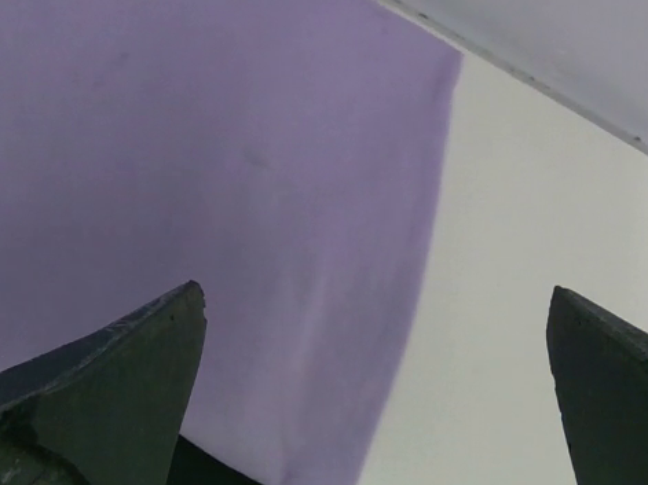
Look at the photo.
Input: Distance from the point at (535, 448) to the point at (3, 434)? Give it in mm. Tell me briefly.
Output: About 362 mm apart.
Input: Distance from the point at (7, 122) to the point at (288, 444)? Give it in mm. Tell me briefly.
Output: About 171 mm apart.
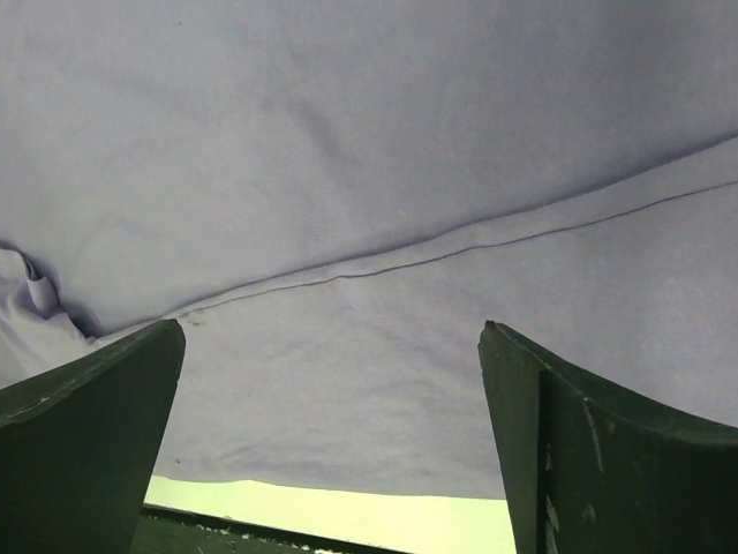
Input: Distance from the point at (454, 240) to the point at (692, 32)? Give it in mm. Tell me briefly.
Output: About 100 mm apart.
Input: Distance from the point at (484, 274) to the point at (491, 276)? Give it in mm. Tell me briefly.
Output: About 3 mm apart.
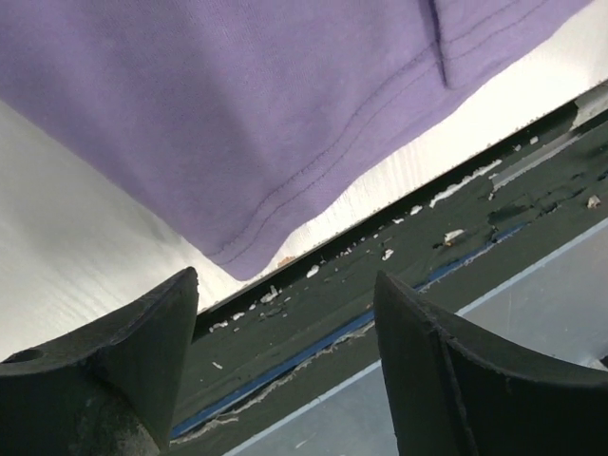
Input: Distance from the point at (312, 174) to the point at (484, 427)? Give it in mm. Tell me briefly.
Output: About 104 mm apart.
Input: Distance from the point at (344, 238) to the point at (408, 101)? Give it in mm. Tell me briefly.
Output: About 70 mm apart.
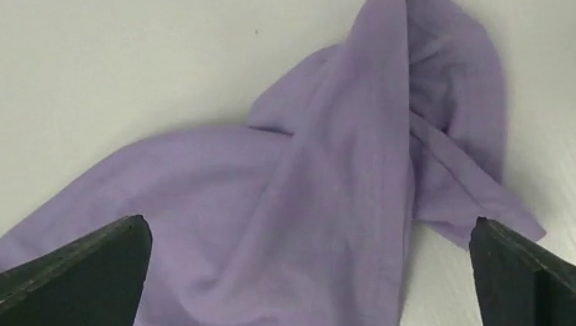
Input: Distance from the point at (435, 128) to the point at (210, 174)? Give it in mm. Tell me briefly.
Output: About 143 mm apart.
Input: Distance from the point at (246, 90) to the point at (485, 21)? Give it in mm. Tell me briefly.
Output: About 148 mm apart.
